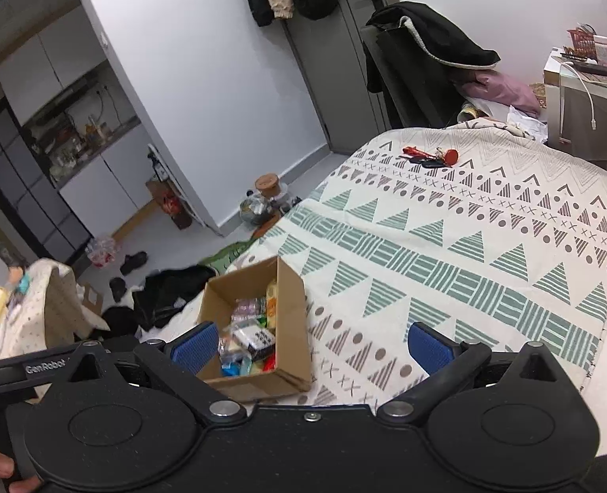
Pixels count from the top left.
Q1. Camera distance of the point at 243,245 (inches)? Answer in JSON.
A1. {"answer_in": 59.1}

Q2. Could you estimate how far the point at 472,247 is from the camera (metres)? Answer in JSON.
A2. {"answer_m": 0.437}

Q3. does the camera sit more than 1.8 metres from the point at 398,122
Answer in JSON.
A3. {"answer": false}

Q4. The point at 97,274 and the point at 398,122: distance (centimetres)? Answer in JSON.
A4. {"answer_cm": 237.0}

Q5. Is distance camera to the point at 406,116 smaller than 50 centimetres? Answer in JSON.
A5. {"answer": false}

